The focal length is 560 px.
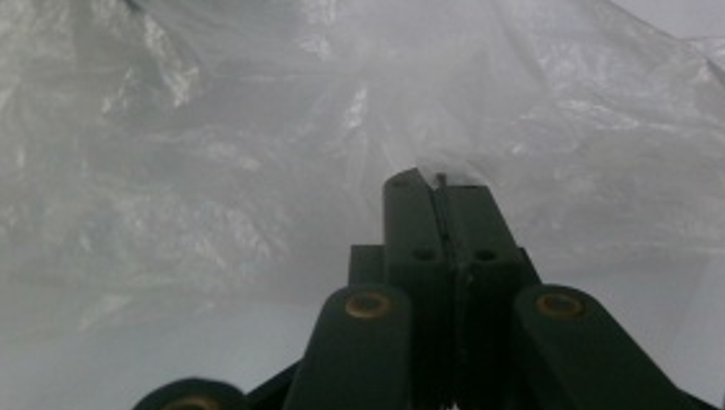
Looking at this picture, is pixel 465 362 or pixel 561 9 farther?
pixel 561 9

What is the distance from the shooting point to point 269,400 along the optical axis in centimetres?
6.8

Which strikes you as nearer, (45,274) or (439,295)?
(439,295)

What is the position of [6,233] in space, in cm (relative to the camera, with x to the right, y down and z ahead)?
(-7.4, 0.6, 11.9)

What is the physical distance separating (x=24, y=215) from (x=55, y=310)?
2.2cm

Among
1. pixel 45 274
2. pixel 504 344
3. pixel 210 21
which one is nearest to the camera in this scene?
pixel 504 344

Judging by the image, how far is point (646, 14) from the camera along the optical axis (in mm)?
150

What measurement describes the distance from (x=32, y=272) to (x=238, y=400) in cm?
7.9

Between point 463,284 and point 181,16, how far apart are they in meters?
0.100

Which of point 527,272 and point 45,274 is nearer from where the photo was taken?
point 527,272

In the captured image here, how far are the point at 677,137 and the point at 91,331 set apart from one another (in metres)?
0.145

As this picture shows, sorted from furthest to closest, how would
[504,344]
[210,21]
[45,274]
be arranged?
[210,21]
[45,274]
[504,344]

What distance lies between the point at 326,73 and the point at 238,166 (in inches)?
1.35

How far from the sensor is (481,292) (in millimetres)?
79

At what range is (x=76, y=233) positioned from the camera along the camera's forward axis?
12.2 cm

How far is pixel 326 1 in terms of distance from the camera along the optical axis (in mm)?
148

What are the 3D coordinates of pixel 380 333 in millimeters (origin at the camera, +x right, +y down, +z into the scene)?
(2, 16, 69)

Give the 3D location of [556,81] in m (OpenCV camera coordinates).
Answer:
(0.051, -0.033, 0.145)

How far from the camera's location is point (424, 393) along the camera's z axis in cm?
8.3

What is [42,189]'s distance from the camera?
12.3cm

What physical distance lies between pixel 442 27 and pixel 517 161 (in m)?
0.041

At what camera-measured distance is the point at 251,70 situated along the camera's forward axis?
0.463ft

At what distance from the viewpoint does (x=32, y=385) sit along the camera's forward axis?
11.1 centimetres
